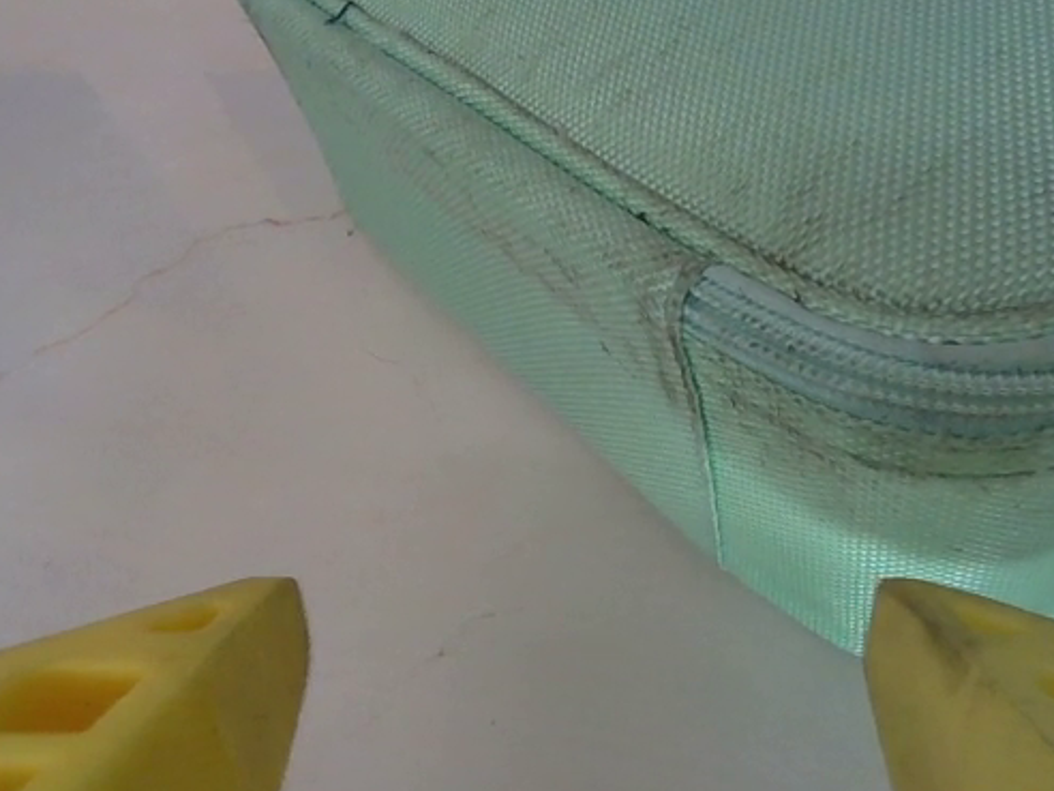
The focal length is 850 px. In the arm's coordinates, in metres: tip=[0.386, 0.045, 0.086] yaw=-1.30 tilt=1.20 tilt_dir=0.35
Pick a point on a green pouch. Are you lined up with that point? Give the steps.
Green pouch: pixel (860, 88)
Spot straight below the gripper: (664, 785)
Offset right in the picture: about 0.043 m
Offset up in the picture: about 0.068 m
Picture right, in the arm's axes = (cos(yaw), sin(yaw)) = (cos(-1.30), sin(-1.30)) = (0.267, -0.964)
Picture up, in the arm's axes = (-sin(yaw), cos(yaw)) = (0.964, 0.267)
Move = offset right * picture right + offset up * picture up = 0.043 * (0.267, -0.964) + 0.068 * (0.964, 0.267) = (0.077, -0.023) m
New position = tip + move = (0.386, 0.045) + (0.077, -0.023) = (0.463, 0.022) m
Length of the move = sqrt(0.077^2 + (-0.023)^2) = 0.080 m
Lined up (within 0.02 m)? 0.080 >= 0.02, so no
